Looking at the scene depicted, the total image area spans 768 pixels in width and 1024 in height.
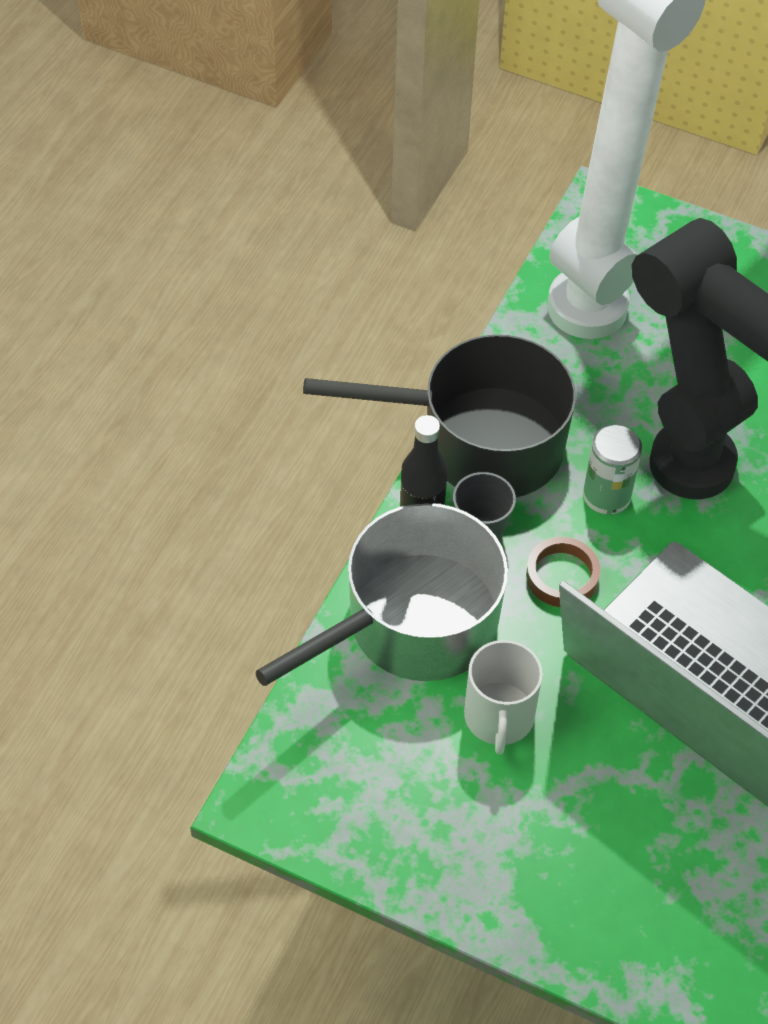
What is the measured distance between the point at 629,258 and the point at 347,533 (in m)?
0.916

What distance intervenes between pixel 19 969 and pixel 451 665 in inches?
37.87

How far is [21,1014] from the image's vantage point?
279.6cm

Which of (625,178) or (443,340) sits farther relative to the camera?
(443,340)

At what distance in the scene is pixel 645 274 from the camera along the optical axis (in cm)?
231.6

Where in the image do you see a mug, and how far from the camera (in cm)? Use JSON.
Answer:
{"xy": [502, 683], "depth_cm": 235.6}

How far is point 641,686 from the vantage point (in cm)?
226.3

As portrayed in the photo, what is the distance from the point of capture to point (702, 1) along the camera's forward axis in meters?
2.256

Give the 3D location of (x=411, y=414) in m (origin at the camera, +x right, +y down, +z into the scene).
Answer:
(0.052, -0.183, 3.464)

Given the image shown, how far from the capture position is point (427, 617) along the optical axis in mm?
2410

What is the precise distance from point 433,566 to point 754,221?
63.82 inches

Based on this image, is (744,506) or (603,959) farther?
(744,506)

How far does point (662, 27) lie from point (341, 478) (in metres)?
1.324

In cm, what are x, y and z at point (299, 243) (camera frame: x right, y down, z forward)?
(-17.0, -53.9, 370.5)

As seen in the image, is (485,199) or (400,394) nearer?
(400,394)

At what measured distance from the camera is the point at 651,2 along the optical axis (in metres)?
2.220

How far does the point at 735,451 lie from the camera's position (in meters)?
2.535

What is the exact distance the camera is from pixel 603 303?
103.55 inches
